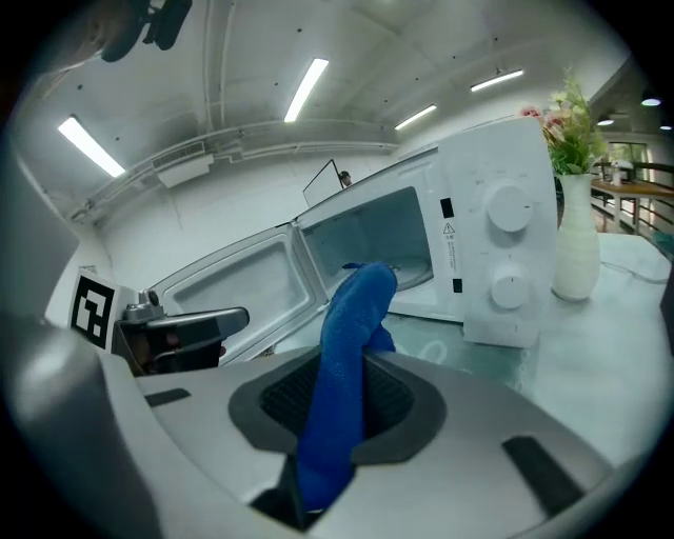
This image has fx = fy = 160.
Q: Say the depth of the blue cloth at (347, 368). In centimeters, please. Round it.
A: About 7 centimeters.
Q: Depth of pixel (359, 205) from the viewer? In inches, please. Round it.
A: I'd estimate 10 inches.
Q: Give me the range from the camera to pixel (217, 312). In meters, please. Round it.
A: Depth: 0.14 meters.
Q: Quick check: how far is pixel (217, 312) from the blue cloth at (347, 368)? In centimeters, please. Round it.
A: Best guess: 15 centimeters.
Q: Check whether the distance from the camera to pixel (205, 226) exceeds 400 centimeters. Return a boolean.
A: False
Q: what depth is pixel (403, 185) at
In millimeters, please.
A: It's 179 millimeters away.
